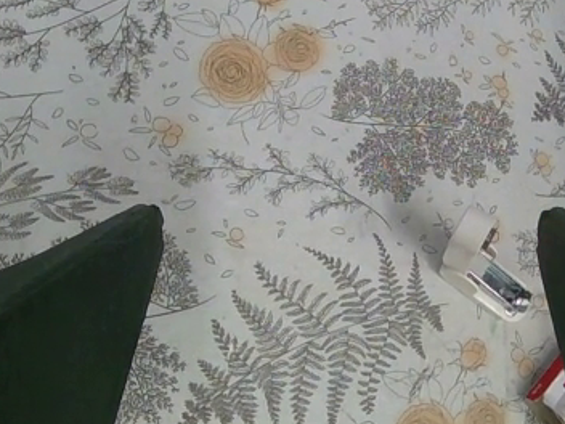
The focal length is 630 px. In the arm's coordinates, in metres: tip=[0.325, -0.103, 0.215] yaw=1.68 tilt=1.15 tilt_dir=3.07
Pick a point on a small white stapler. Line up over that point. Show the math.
Small white stapler: at (471, 267)
Going straight down, the gripper lands at: (213, 258)
Offset right in the picture ≈ 0.140 m
Offset up in the picture ≈ -0.004 m
Picture right, in the arm's axes = (cos(yaw), sin(yaw)) = (cos(1.68), sin(1.68)) = (-0.109, 0.994)
Picture up, in the arm's axes = (-sin(yaw), cos(yaw)) = (-0.994, -0.109)
Move = offset right × picture right + offset up × picture up = 0.140 × (-0.109, 0.994) + (-0.004) × (-0.994, -0.109) = (-0.011, 0.140) m
Goal = tip + move = (0.325, -0.103) + (-0.011, 0.140) = (0.314, 0.037) m
Length of the move = √((-0.011)² + 0.140²) = 0.140 m
Already lined up (within 0.02 m)? 0.140 ≥ 0.02, so no
